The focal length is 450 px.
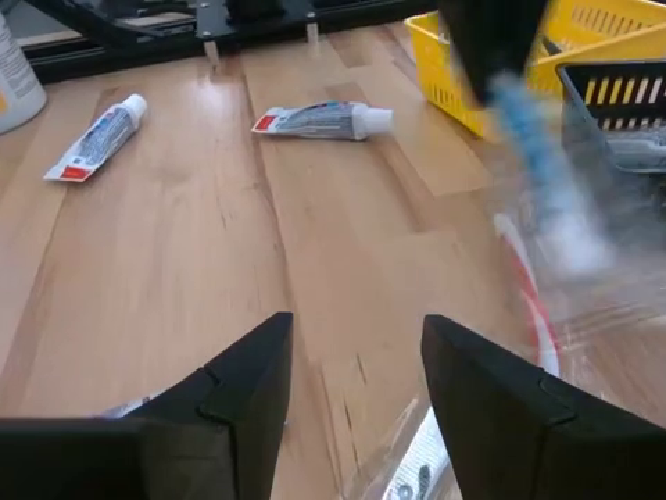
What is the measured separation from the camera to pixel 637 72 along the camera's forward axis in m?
0.257

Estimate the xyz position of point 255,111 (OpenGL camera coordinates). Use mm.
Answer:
(-63, 113, -366)

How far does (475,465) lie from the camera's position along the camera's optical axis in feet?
0.260

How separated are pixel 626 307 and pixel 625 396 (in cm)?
4.6

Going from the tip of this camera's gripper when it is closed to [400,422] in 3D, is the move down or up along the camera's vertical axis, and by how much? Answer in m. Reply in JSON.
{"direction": "down", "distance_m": 0.046}

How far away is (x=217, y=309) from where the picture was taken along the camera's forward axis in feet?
0.718

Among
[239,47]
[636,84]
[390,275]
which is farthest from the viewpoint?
[239,47]

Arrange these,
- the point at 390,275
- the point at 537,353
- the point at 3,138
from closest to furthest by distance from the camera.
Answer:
1. the point at 537,353
2. the point at 390,275
3. the point at 3,138

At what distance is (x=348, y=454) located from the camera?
0.537 ft

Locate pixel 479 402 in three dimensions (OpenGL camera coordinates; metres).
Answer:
(0.025, -0.026, -0.077)

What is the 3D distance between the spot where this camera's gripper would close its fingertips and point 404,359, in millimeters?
88

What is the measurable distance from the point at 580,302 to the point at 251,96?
0.300 m

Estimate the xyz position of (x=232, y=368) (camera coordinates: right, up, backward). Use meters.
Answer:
(-0.016, -0.019, -0.073)

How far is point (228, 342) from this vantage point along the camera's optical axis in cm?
20.4

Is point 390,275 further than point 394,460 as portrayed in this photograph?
Yes

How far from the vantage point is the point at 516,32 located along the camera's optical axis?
0.506 ft

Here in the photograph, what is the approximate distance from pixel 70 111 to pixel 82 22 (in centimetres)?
10.4

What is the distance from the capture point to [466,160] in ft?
0.957

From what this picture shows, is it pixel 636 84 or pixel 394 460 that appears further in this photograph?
pixel 636 84

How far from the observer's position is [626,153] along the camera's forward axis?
0.782 feet

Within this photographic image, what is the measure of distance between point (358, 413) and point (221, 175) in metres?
0.191

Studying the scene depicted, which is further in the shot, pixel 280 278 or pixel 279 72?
pixel 279 72

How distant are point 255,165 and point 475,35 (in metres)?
0.185

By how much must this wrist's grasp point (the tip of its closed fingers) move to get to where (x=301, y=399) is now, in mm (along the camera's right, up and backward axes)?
(-21, -41, -72)

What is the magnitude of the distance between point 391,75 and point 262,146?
144 mm

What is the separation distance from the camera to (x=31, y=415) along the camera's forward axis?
18.8cm

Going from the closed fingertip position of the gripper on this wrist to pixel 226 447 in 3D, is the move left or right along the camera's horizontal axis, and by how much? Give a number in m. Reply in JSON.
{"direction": "left", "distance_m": 0.022}
